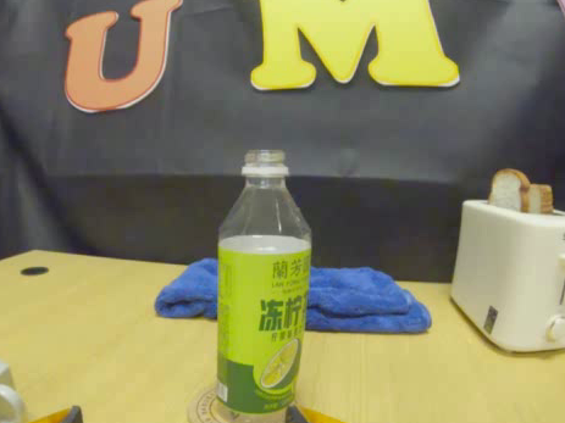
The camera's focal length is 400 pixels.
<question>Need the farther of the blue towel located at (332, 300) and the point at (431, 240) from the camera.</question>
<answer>the point at (431, 240)</answer>
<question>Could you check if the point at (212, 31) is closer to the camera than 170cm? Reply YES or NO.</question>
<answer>YES</answer>
